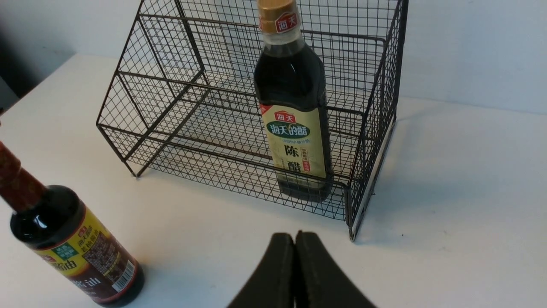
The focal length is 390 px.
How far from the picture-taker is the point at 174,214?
22.22 inches

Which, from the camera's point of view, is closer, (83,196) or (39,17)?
(83,196)

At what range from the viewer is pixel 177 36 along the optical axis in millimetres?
753

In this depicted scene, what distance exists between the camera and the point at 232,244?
0.514 m

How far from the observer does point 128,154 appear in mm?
619

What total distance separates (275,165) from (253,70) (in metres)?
0.327

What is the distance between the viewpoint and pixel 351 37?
0.581 m

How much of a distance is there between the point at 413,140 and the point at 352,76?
0.153 meters

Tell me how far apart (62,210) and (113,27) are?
0.574 meters

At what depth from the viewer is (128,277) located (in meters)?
0.465

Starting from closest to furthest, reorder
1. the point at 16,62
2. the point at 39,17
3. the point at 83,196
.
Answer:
the point at 83,196 < the point at 39,17 < the point at 16,62

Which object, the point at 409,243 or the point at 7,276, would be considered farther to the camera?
the point at 7,276

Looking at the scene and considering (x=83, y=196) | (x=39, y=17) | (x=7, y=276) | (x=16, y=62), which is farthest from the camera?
(x=16, y=62)

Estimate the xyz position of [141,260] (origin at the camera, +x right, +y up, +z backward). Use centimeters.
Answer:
(-18.8, -13.3, -52.2)

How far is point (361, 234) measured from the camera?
49.3cm

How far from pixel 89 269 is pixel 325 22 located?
0.467 meters

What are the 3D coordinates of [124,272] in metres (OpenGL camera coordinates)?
(-0.184, -0.131, -0.457)

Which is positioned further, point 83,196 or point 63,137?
point 63,137

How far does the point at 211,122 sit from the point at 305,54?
366mm

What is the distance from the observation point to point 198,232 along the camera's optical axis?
1.762 feet

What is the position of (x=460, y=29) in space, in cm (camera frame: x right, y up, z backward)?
(24.3, 17.9, -53.2)

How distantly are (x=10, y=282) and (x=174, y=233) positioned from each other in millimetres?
234

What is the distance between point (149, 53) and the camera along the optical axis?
853mm
